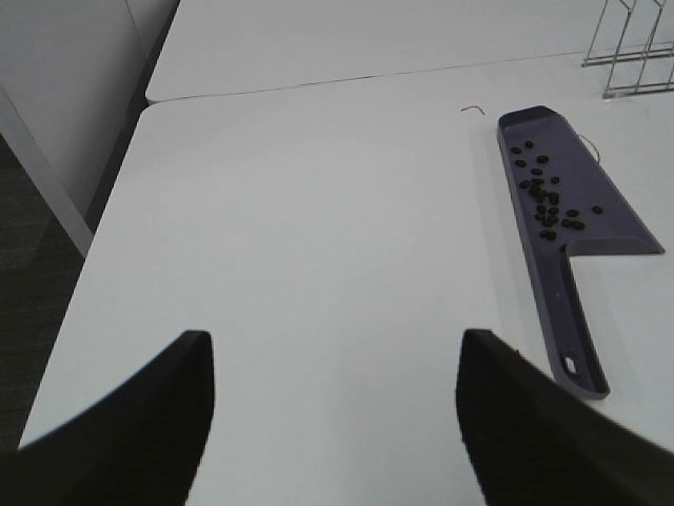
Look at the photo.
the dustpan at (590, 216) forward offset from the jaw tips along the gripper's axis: 33.3 cm
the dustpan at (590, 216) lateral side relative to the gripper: right
